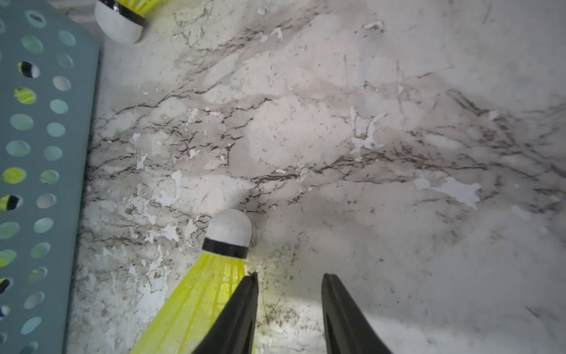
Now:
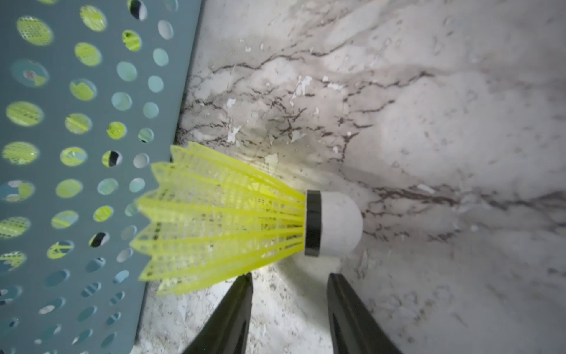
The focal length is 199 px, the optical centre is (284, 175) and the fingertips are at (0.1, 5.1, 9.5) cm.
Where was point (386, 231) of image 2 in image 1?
[264, 206]
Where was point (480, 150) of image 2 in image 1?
[303, 141]
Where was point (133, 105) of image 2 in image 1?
[32, 150]
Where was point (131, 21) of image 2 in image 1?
[23, 79]
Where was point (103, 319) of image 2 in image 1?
out of view
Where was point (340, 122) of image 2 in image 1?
[222, 137]
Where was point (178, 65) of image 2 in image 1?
[80, 111]
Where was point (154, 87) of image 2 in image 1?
[55, 132]
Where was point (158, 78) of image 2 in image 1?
[58, 124]
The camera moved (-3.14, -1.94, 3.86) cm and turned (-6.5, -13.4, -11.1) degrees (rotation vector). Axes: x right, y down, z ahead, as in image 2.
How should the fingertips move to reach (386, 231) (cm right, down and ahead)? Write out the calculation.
Same point in image 1: (264, 206)
Lens distortion: small
Without the rotation = (264, 206) rotated by (6.5, 13.4, 11.1) degrees = (307, 183)
Shift in x = 307 - 386 = -79 px
Pixels from centre = 307 - 284 = 23 px
Depth = (focal length * move right - pixels from centre * move ahead) / shift = (199 * (-3.14) - 23 * 3.86) / (-79) = (-624.86 - 88.78) / (-79) = -713.64 / (-79) = 9.0 cm
Right of the camera ≈ 4.7 cm
Down from the camera ≈ 2.4 cm
From the fingertips = (right, down, depth) - fingertips = (4.7, 2.4, 9.0) - (0.1, 5.1, 9.5) = (4.6, -2.7, -0.5) cm
Between the fingers? no
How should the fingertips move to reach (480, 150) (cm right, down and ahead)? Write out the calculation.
Same point in image 1: (303, 141)
Lens distortion: small
Without the rotation = (303, 141) rotated by (6.5, 13.4, 11.1) degrees = (362, 124)
Shift in x = 362 - 480 = -118 px
Pixels from centre = 362 - 284 = 78 px
Depth = (focal length * move right - pixels from centre * move ahead) / shift = (199 * (-3.14) - 78 * 3.86) / (-118) = (-624.86 - 301.08) / (-118) = -925.94 / (-118) = 7.8 cm
Right of the camera = (x - centre x) * depth / focal length = (480 - 284) * 7.8 / 199 = 7.7 cm
Down from the camera = (y - centre y) * depth / focal length = (150 - 175) * 7.8 / 199 = -1.0 cm
From the fingertips = (right, down, depth) - fingertips = (7.7, -1.0, 7.8) - (0.1, 5.1, 9.5) = (7.6, -6.1, -1.7) cm
Between the fingers? no
